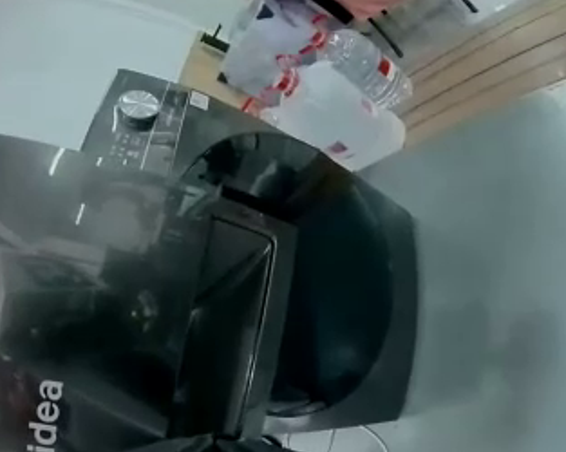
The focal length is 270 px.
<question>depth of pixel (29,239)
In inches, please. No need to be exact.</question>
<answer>3 in or so.</answer>
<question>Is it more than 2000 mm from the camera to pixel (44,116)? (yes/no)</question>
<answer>No.</answer>
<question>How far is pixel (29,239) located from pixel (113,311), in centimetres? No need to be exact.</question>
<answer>approx 5 cm</answer>
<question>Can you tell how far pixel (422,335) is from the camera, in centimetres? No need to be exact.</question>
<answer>That's 67 cm.</answer>
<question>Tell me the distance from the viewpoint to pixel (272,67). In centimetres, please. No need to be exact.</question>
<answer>Around 145 cm.</answer>
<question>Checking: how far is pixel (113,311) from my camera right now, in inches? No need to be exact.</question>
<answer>Roughly 3 in from the viewpoint.</answer>
